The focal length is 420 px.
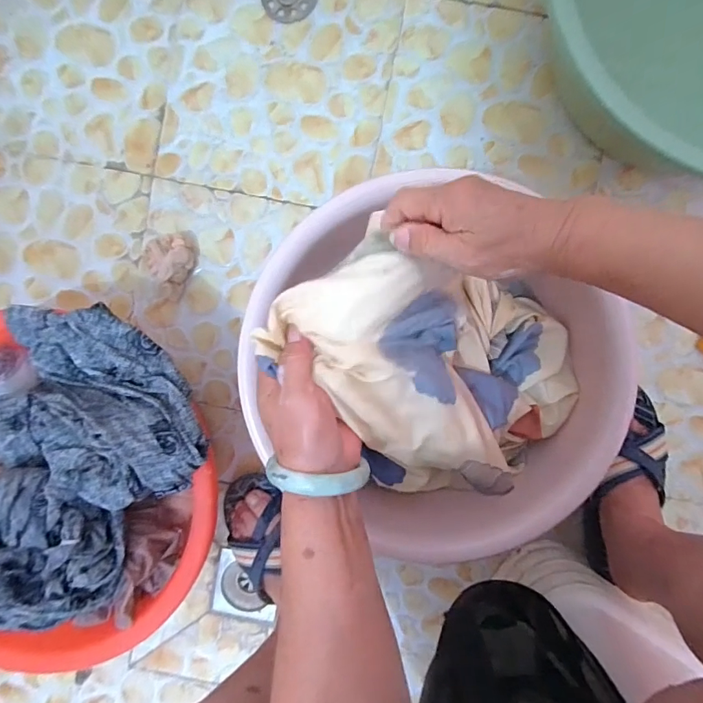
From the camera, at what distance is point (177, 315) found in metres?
0.591

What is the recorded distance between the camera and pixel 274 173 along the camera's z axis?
566 millimetres

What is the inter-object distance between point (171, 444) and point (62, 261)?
0.363 metres

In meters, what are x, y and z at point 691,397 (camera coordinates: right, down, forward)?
(0.464, 0.062, 0.551)

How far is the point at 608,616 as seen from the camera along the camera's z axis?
17.67 inches

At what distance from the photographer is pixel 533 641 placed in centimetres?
39.1

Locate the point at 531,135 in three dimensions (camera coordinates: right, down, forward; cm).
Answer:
(23.5, -28.2, 52.9)

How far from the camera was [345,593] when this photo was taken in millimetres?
271

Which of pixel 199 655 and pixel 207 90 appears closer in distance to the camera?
pixel 207 90

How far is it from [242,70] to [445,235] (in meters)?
0.448

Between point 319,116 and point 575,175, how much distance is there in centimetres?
34.6

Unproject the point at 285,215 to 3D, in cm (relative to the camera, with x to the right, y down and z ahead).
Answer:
(-8.8, -18.4, 56.5)

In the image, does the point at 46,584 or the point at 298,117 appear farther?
the point at 298,117

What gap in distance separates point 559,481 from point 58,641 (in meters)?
0.593

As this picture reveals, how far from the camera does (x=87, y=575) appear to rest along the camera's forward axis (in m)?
0.424

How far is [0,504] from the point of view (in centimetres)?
41.5

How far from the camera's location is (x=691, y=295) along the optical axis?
0.761ft

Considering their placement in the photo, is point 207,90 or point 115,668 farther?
point 115,668

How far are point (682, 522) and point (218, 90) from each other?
862 millimetres

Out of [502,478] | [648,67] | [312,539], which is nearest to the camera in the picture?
[312,539]

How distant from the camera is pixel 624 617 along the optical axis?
0.448 meters

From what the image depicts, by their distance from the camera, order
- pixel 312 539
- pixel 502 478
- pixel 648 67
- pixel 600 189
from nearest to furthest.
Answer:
pixel 312 539 → pixel 502 478 → pixel 600 189 → pixel 648 67

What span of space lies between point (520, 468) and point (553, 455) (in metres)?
0.041
